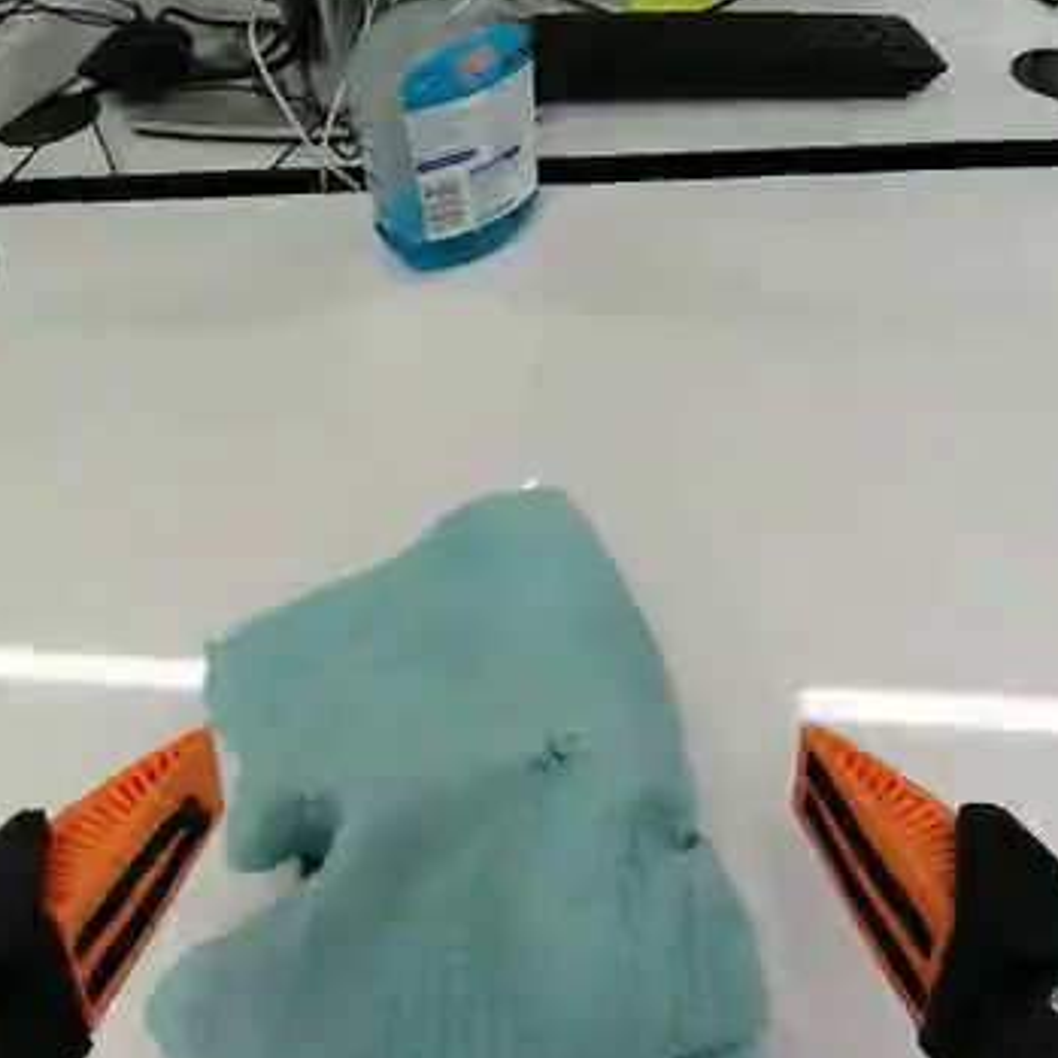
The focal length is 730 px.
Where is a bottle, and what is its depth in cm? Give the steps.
Pixel: (441, 65)
Opposite edges: (354, 53), (529, 42)
Size in the image = sqrt((529 - 354)**2 + (53 - 42)**2) = 175 px
Actual size ~ 9.6 cm
Depth = focal length * actual size / size in the image = 730 * 9.6 / 175 = 40.0 cm
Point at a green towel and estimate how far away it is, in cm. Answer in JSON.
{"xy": [474, 1050], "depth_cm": 19.5}
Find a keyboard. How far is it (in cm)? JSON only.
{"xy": [595, 56], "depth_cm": 54.6}
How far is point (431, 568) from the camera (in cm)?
30.6
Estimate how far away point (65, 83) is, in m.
0.625
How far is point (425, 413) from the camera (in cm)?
39.6
